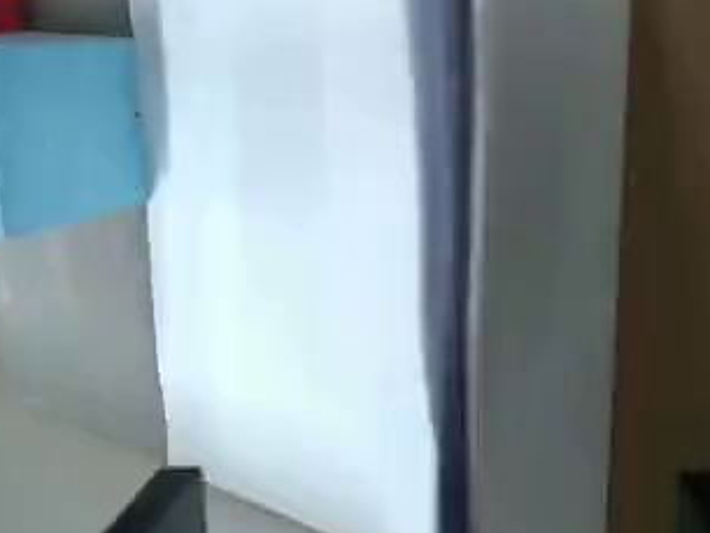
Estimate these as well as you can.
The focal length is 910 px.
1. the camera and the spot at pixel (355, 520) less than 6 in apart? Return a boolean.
false
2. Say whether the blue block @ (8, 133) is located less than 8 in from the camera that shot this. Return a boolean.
false
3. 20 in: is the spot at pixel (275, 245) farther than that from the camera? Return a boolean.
false
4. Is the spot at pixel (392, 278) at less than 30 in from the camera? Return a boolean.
true
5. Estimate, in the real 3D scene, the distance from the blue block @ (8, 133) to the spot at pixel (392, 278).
They're about 5 in apart.
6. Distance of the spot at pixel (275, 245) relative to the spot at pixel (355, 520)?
Straight line: 4 in.
